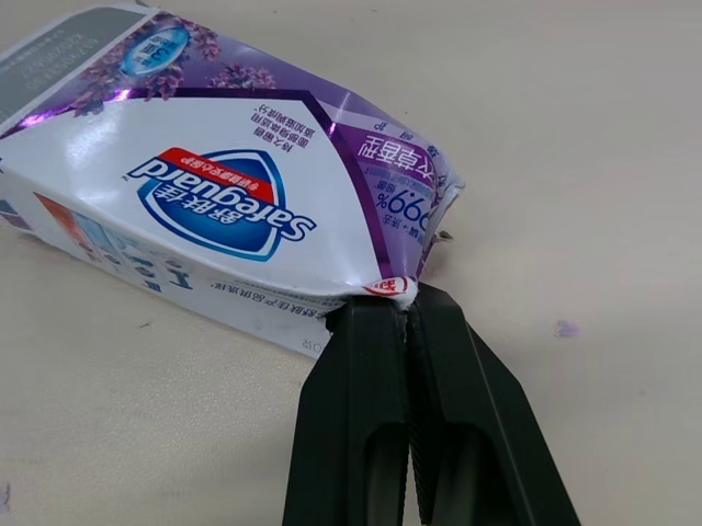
**Looking at this photo, what's the depth of the surface at (278, 232)?**
That's 0.093 m.

**How far back from the lens is the surface at (192, 429)?**
I'd say 0.109 m.

**What's the distance to the surface at (147, 402) from the camera position?**
Estimated at 0.110 m.

**From where this photo was taken, how far away is the surface at (205, 72)?**
About 0.115 m.

